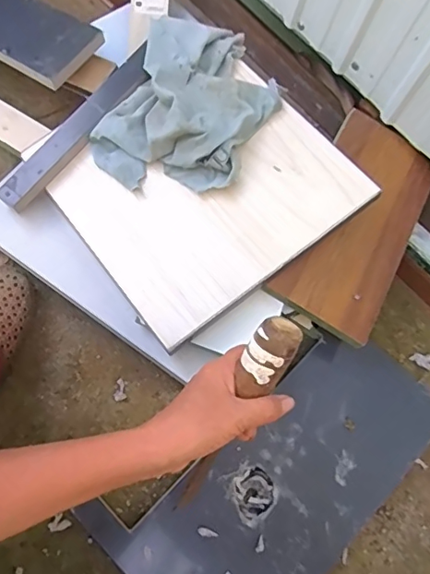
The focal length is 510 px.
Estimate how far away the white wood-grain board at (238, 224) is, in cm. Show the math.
Opposite edges: (104, 268), (303, 117)
Physical size ~ 27.6 cm
Size in the image = sqrt((303 - 104)**2 + (268 - 117)**2) = 250 px
Distance = focal length * physical size / size in the image = 510 * 27.6 / 250 = 56.3 cm
